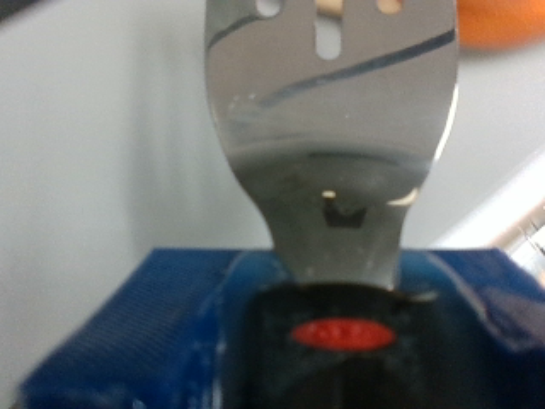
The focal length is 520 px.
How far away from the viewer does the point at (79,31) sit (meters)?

0.20 meters

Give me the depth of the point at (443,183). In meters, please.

0.18 meters

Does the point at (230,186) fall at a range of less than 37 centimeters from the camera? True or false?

true

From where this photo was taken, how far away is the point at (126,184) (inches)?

7 inches

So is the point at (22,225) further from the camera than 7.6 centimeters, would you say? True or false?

true

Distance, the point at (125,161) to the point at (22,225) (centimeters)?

4 centimeters

